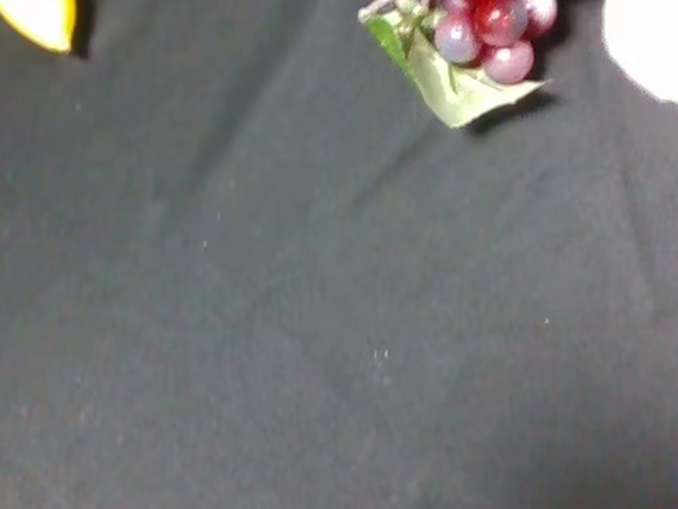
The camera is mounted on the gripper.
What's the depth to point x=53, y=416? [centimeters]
35.1

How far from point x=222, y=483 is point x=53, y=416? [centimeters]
6.4

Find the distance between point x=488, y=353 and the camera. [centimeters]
35.3

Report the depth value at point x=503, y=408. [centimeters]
34.7

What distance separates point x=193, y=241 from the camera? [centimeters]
37.0

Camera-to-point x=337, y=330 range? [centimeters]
35.7

